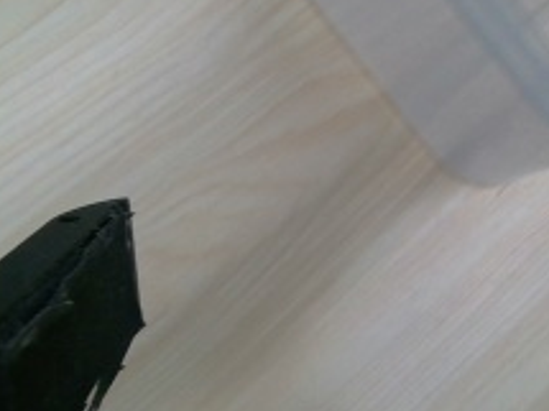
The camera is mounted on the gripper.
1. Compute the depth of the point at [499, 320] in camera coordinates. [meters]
roughly 0.220 m
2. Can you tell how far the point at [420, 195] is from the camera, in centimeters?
roughly 22.6 cm
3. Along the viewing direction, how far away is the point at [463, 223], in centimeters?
roughly 22.5 cm
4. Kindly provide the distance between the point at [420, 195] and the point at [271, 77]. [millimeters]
roughly 79 mm
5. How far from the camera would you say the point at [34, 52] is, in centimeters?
roughly 22.9 cm
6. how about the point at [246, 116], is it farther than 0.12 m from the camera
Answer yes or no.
yes
